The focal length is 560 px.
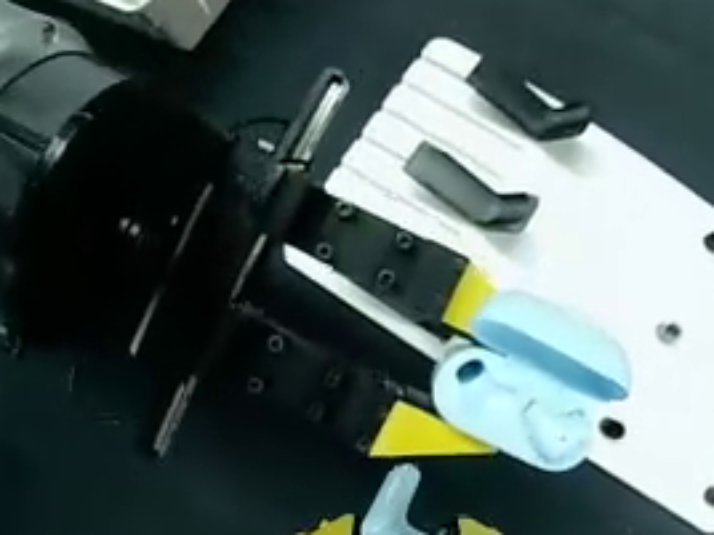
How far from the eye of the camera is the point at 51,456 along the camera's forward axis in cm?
32.0

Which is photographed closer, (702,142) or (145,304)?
(145,304)

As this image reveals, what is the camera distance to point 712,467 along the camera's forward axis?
25.2 centimetres

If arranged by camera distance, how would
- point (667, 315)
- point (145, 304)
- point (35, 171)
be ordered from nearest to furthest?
point (35, 171) < point (145, 304) < point (667, 315)

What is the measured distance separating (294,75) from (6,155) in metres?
0.242

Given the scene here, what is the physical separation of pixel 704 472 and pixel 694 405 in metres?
0.040

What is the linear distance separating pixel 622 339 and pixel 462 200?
113 mm

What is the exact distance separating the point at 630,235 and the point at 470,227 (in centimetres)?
8.9

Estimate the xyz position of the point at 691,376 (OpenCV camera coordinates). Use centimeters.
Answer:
(18.1, 5.7, 26.2)

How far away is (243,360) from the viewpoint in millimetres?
166

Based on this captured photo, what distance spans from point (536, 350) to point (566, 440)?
0.091 ft

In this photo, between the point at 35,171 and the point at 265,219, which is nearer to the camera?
the point at 35,171

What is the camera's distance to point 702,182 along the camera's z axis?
0.931 ft

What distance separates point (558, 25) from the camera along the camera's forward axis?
0.312 meters

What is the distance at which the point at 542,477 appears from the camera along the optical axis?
27.4 centimetres

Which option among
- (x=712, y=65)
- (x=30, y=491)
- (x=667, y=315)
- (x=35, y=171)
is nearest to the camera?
(x=35, y=171)

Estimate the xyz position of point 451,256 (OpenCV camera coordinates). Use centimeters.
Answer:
(2.7, -0.3, 16.0)

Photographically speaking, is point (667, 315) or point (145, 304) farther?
point (667, 315)

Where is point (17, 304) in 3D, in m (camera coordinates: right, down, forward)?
(-0.082, 0.007, 0.117)

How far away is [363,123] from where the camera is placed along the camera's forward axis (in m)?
0.319

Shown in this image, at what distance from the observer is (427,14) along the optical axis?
1.067 ft

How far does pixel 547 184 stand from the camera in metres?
0.290
